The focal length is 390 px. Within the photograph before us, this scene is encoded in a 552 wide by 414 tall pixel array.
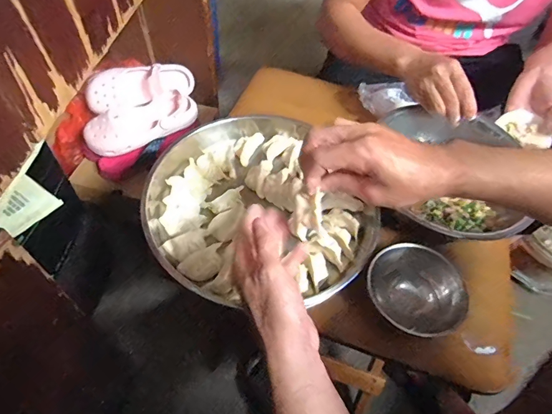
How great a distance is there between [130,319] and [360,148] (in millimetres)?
739

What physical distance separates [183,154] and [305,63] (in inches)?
56.66

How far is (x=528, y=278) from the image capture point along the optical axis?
104.7cm

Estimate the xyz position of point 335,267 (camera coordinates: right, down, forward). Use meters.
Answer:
(0.080, 0.082, 0.527)

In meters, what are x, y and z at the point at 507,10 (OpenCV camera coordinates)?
(0.442, -0.375, 0.759)

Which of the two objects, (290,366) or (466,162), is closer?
(290,366)

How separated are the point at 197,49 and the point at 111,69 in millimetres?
221

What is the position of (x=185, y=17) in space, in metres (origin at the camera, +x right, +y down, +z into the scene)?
(-0.222, -0.463, 0.942)

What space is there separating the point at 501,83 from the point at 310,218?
71.5cm

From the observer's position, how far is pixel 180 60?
1010 millimetres

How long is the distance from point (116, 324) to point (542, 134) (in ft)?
2.86

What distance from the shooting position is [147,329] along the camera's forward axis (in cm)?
89.0

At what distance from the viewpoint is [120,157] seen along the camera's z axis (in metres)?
0.84

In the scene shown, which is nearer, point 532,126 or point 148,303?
point 532,126

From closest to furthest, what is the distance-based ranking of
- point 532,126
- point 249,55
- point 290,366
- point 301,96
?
1. point 290,366
2. point 532,126
3. point 301,96
4. point 249,55

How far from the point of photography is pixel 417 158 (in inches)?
13.76

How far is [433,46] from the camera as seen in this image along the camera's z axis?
0.85 m

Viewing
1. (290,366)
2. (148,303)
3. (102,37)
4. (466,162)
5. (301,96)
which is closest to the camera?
(290,366)

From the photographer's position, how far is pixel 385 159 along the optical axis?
33.9 cm

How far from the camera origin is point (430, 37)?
0.84m

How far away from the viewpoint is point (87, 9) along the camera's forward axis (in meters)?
0.46

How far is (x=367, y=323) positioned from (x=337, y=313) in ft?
0.13

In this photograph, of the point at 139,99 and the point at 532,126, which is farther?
the point at 139,99
